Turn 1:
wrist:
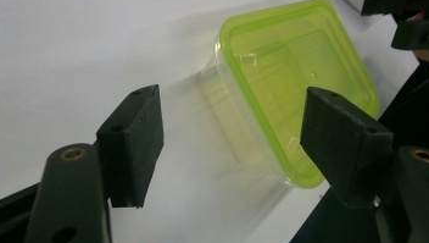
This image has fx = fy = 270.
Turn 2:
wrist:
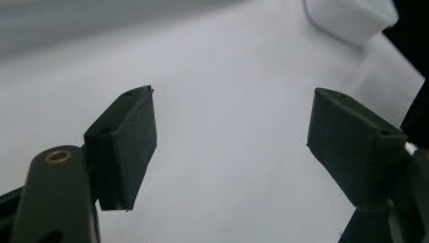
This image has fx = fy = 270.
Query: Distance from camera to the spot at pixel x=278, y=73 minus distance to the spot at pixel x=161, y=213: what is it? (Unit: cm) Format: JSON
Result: {"answer_cm": 12.2}
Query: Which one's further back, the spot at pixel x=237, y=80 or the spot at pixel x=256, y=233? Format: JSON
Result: {"answer": "spot at pixel x=237, y=80"}
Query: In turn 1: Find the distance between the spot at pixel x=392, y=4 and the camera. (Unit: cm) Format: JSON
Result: {"answer_cm": 26.2}
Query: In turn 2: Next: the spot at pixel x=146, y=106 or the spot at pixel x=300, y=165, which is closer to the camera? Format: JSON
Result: {"answer": "spot at pixel x=146, y=106"}
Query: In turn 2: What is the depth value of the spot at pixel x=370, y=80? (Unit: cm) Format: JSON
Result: {"answer_cm": 39.8}
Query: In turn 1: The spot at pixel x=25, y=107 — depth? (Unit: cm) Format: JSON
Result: {"answer_cm": 12.7}
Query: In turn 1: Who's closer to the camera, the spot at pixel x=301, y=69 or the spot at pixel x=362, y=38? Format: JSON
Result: {"answer": "spot at pixel x=301, y=69"}
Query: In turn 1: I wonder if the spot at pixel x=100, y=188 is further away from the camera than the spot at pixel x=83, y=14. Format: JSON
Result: {"answer": false}
